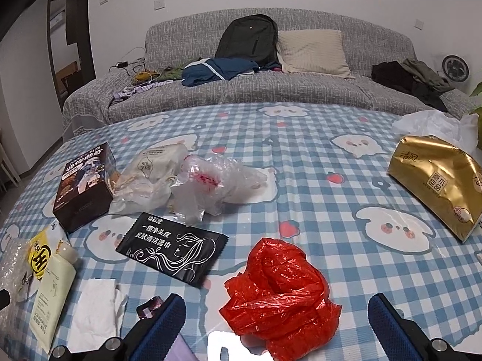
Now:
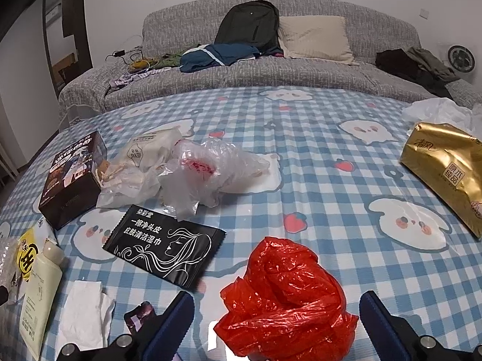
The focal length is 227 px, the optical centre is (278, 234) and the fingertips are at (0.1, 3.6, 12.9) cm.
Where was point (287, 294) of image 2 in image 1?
[280, 283]
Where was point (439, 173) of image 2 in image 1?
[423, 182]
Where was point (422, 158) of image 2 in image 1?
[407, 168]
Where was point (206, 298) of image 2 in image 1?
[211, 293]
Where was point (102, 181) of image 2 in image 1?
[114, 190]
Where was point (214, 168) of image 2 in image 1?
[219, 181]
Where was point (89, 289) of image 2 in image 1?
[103, 286]
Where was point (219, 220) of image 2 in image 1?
[222, 227]
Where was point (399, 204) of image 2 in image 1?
[385, 211]
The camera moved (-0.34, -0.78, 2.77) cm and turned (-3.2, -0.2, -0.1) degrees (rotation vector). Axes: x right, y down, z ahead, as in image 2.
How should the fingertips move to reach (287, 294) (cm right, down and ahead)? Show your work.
Same point in image 1: (280, 283)
Lens distortion: small
With the camera's turn undone = (280, 283) rotated by (3.2, 0.2, 0.1) degrees = (281, 270)
Disparity in y = 270 - 294 = -24 px
Pixels from centre = 270 - 234 = 36 px
Depth = (focal length * move down - pixels from centre * move ahead) / disparity = (227 * (-0.78) - 36 * 2.77) / (-24) = (-177.06 - 99.72) / (-24) = -276.78 / (-24) = 11.5 cm
Right of the camera = (x - centre x) * depth / focal length = (287 - 278) * 11.5 / 227 = 0.5 cm
Down from the camera = (y - centre y) * depth / focal length = (294 - 234) * 11.5 / 227 = 3.0 cm
From the fingertips = (right, down, depth) - fingertips = (0.5, 3.0, 11.5) - (0.1, 3.6, 12.9) = (0.4, -0.6, -1.4) cm
Between the fingers? yes
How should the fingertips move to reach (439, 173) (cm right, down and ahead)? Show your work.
Same point in image 1: (423, 182)
Lens distortion: too large to triangulate
Estimated depth: about 22.5 cm
Right of the camera: about 20.1 cm
Down from the camera: about -7.7 cm
From the fingertips = (right, down, depth) - fingertips = (20.1, -7.7, 22.5) - (0.1, 3.6, 12.9) = (20.0, -11.3, 9.6) cm
Between the fingers? no
